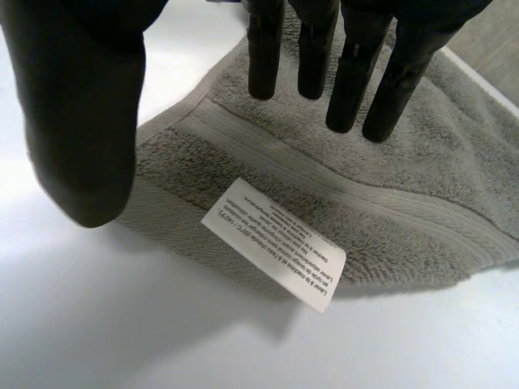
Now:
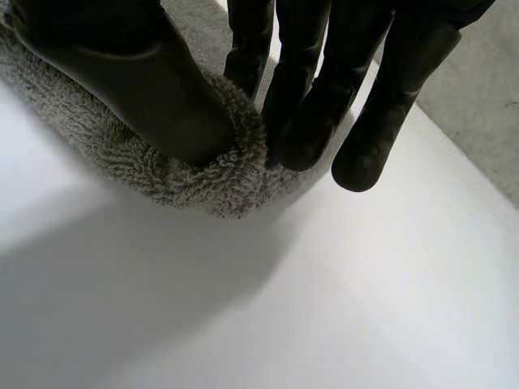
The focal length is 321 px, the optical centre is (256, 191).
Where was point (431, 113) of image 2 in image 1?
out of view
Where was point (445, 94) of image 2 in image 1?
out of view
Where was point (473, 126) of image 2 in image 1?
out of view
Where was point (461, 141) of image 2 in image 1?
out of view
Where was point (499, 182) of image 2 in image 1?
out of view
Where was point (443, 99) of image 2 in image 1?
out of view
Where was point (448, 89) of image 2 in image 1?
out of view
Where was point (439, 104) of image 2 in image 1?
out of view
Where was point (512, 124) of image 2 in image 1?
out of view
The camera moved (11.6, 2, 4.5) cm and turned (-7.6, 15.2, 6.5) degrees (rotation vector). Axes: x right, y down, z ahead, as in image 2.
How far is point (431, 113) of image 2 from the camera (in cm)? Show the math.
Match in image 1: out of view, so can't triangulate
Depth ≈ 61.8 cm
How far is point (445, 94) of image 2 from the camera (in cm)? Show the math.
Match in image 1: out of view, so can't triangulate
Depth ≈ 59.4 cm
